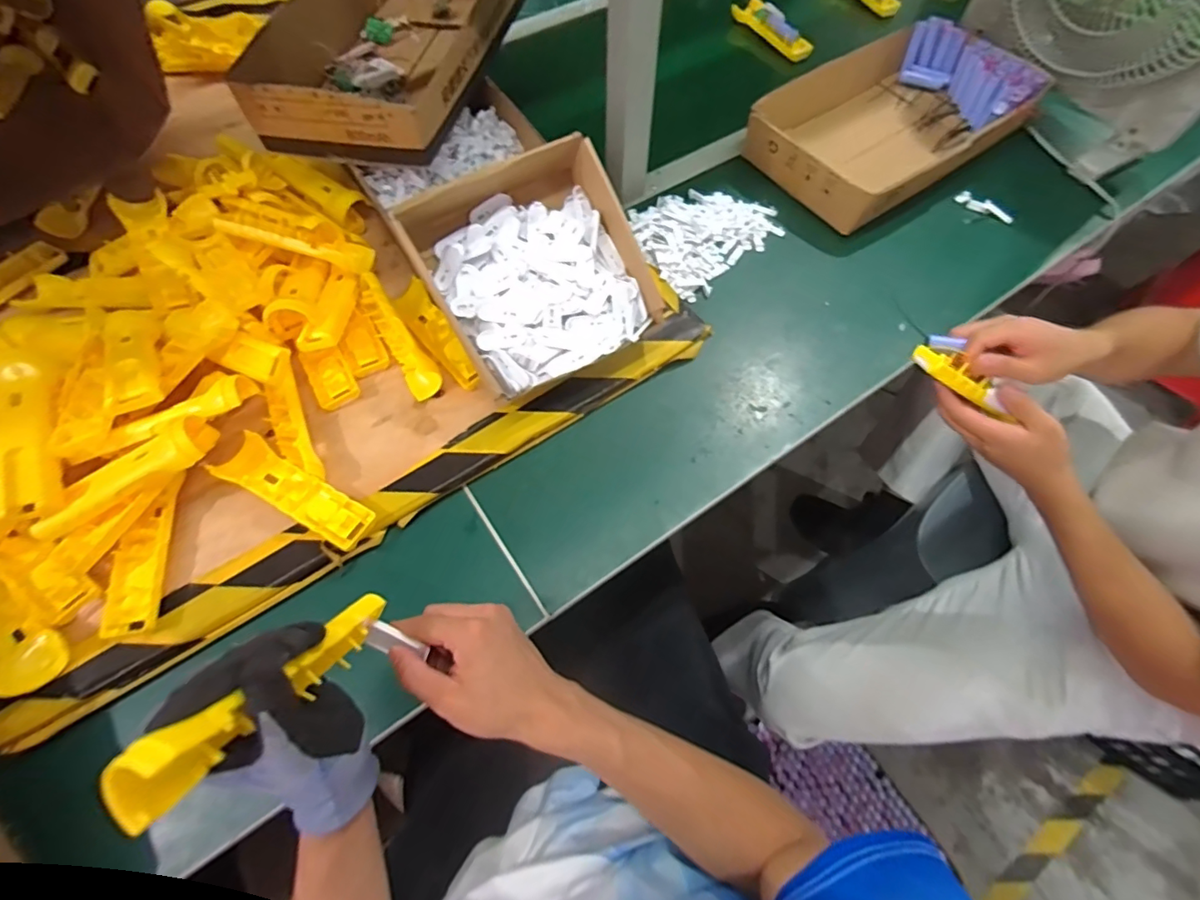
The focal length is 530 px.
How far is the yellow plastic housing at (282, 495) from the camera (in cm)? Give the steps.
Endpoints: (232, 453), (367, 531)
Real span ≈ 15.3 cm
Span in pixels = √((367 - 232)² + (531 - 453)²) = 156 px
Distance = focal length × real span / span in pixels = 530 × 15.3 / 156 = 52.0 cm
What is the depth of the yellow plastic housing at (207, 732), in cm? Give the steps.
Endpoints: (108, 813), (383, 597)
Real span ≈ 21.1 cm
Span in pixels = √((383 - 108)² + (813 - 597)²) = 350 px
Distance = focal length × real span / span in pixels = 530 × 21.1 / 350 = 32.0 cm
